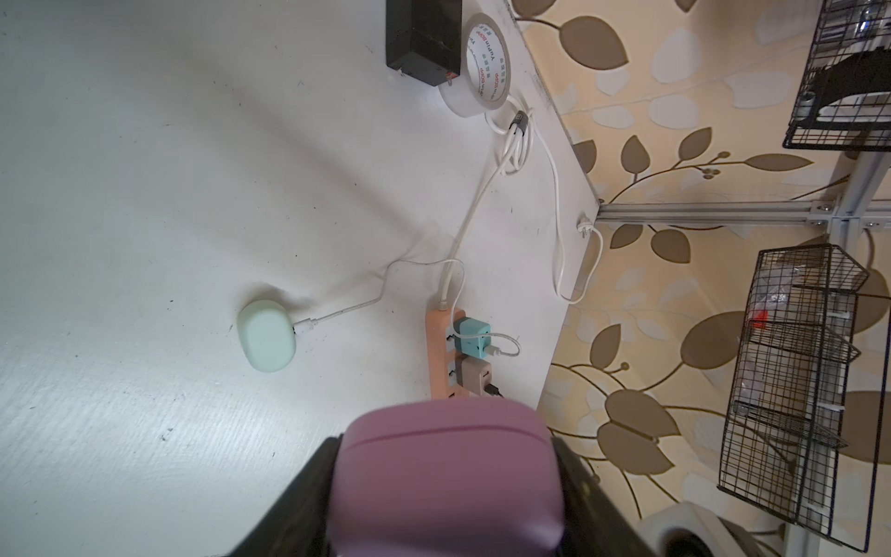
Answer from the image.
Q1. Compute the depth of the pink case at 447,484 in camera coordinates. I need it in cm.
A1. ~6.5 cm.

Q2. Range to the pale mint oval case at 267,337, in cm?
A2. ~26.5 cm.

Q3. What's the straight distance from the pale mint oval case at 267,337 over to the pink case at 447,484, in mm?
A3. ~250 mm.

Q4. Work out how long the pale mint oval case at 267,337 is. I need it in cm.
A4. ~6.0 cm.

